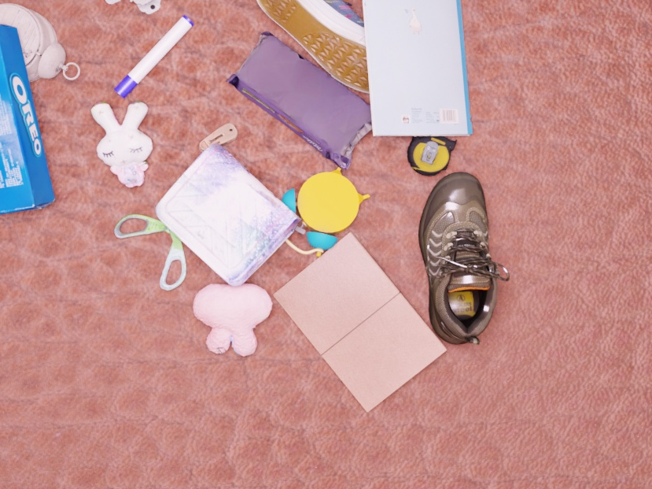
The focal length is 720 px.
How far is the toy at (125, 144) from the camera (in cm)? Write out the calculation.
Opposite edges: (130, 103), (141, 185)
Actual size ≈ 11.3 cm
Size in the image = sqrt((141 - 130)^2 + (185 - 103)^2) = 83 px
Distance from the camera = focal length * actual size / size in the image = 720 * 11.3 / 83 = 98.0 cm
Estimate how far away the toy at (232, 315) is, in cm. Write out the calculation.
Opposite edges: (192, 308), (272, 308)
Actual size ≈ 10.9 cm
Size in the image = 272 - 192 = 80 px
Distance from the camera = focal length * actual size / size in the image = 720 * 10.9 / 80 = 98.1 cm
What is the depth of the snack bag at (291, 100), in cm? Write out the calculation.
Opposite edges: (248, 55), (359, 139)
Actual size ≈ 19.1 cm
Size in the image = sqrt((359 - 248)^2 + (139 - 55)^2) = 139 px
Distance from the camera = focal length * actual size / size in the image = 720 * 19.1 / 139 = 98.9 cm
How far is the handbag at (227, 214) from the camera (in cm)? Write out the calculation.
Opposite edges: (182, 174), (271, 256)
Actual size ≈ 16.2 cm
Size in the image = sqrt((271 - 182)^2 + (256 - 174)^2) = 121 px
Distance from the camera = focal length * actual size / size in the image = 720 * 16.2 / 121 = 96.4 cm
